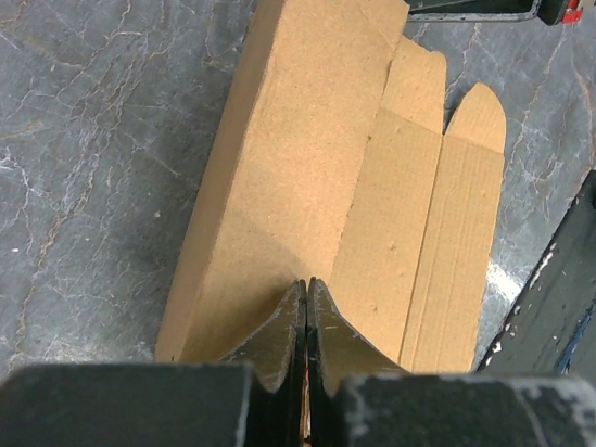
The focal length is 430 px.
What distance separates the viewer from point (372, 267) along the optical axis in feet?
0.830

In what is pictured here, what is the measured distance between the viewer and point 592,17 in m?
0.351

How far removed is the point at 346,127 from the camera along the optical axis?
0.162m

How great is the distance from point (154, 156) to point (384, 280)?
0.147m

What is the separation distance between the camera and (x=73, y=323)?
199 millimetres

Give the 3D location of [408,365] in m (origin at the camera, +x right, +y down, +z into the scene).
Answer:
(0.068, 0.087, 0.257)

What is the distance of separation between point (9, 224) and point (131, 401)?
0.657 feet

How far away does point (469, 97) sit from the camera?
288 millimetres

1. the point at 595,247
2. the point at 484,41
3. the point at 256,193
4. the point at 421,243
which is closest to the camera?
the point at 256,193

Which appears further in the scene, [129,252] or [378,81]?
[129,252]

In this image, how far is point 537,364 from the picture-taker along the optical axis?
11.71 inches

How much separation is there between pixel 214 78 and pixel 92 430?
0.224 metres

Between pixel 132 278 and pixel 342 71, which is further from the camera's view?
pixel 132 278

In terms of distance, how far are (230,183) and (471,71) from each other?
0.235 metres

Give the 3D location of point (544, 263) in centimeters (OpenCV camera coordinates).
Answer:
(18.4, 2.9, 30.8)

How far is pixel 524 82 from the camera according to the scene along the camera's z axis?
316 mm

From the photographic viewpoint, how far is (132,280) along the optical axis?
0.688 ft

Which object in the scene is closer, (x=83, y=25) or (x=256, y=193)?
(x=256, y=193)

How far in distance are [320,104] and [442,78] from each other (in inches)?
6.22

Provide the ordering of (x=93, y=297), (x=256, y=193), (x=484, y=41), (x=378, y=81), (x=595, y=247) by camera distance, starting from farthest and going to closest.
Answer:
(x=595, y=247) → (x=484, y=41) → (x=93, y=297) → (x=378, y=81) → (x=256, y=193)

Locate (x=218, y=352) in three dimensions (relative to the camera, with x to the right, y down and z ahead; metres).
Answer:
(-0.025, 0.041, 0.136)

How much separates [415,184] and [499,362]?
5.46 inches

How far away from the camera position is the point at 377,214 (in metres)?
0.258
